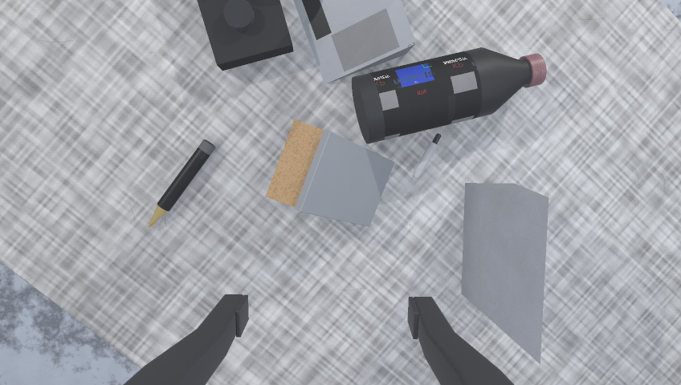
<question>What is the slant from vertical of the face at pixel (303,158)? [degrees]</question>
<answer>90</answer>
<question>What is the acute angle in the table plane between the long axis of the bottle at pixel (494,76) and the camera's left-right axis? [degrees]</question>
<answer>13</answer>
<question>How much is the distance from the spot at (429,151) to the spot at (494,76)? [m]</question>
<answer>0.095</answer>
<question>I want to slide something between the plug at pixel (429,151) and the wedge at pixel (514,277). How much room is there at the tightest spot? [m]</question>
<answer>0.046</answer>
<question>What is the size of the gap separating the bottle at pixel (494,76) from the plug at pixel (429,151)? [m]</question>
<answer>0.014</answer>
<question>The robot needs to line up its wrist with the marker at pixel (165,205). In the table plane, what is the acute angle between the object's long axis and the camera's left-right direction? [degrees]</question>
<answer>53</answer>
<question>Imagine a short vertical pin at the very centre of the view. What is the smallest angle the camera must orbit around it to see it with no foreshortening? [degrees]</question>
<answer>83</answer>
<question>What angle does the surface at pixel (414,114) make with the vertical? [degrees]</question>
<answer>60</answer>
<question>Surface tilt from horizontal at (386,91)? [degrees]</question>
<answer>16</answer>
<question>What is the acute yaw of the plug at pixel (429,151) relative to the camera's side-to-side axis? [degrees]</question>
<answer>61</answer>
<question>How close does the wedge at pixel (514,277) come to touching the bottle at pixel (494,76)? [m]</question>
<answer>0.064</answer>
